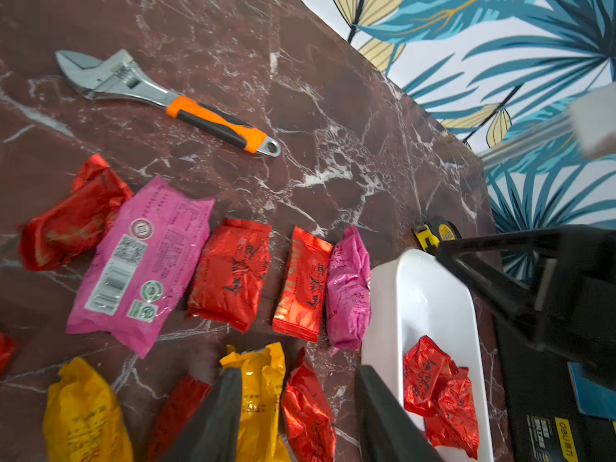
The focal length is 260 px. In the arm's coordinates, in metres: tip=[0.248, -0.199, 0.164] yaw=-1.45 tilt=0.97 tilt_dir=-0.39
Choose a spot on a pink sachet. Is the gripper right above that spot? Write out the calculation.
Pink sachet: pixel (148, 252)
Where the gripper would land: (188, 349)
Error right in the image ≈ -0.043 m
Error up in the image ≈ 0.065 m
Image right, in the arm's axes = (cos(yaw), sin(yaw)) = (cos(-1.45), sin(-1.45)) = (0.121, -0.993)
Image up, in the arm's axes = (-sin(yaw), cos(yaw)) = (0.993, 0.121)
Move = error right × image right + error up × image up = -0.043 × (0.121, -0.993) + 0.065 × (0.993, 0.121) = (0.059, 0.051) m
Goal = tip + move = (0.248, -0.199) + (0.059, 0.051) = (0.307, -0.148) m
Length of the move = √(0.059² + 0.051²) = 0.078 m
Lined up (within 0.02 m)? 0.078 ≥ 0.02, so no
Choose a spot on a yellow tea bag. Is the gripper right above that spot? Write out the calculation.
Yellow tea bag: pixel (84, 429)
Where the gripper would land: (188, 349)
Error right in the image ≈ -0.060 m
Error up in the image ≈ -0.028 m
Image right, in the arm's axes = (cos(yaw), sin(yaw)) = (cos(-1.45), sin(-1.45)) = (0.121, -0.993)
Image up, in the arm's axes = (-sin(yaw), cos(yaw)) = (0.993, 0.121)
Move = error right × image right + error up × image up = -0.060 × (0.121, -0.993) + (-0.028) × (0.993, 0.121) = (-0.035, 0.056) m
Goal = tip + move = (0.248, -0.199) + (-0.035, 0.056) = (0.213, -0.143) m
Length of the move = √((-0.035)² + 0.056²) = 0.066 m
Lined up (within 0.02 m)? 0.066 ≥ 0.02, so no
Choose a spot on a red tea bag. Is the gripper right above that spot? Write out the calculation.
Red tea bag: pixel (297, 320)
Where the gripper would land: (188, 349)
Error right in the image ≈ 0.099 m
Error up in the image ≈ 0.022 m
Image right, in the arm's axes = (cos(yaw), sin(yaw)) = (cos(-1.45), sin(-1.45)) = (0.121, -0.993)
Image up, in the arm's axes = (-sin(yaw), cos(yaw)) = (0.993, 0.121)
Move = error right × image right + error up × image up = 0.099 × (0.121, -0.993) + 0.022 × (0.993, 0.121) = (0.034, -0.096) m
Goal = tip + move = (0.248, -0.199) + (0.034, -0.096) = (0.282, -0.295) m
Length of the move = √(0.034² + (-0.096)²) = 0.102 m
Lined up (within 0.02 m)? 0.102 ≥ 0.02, so no
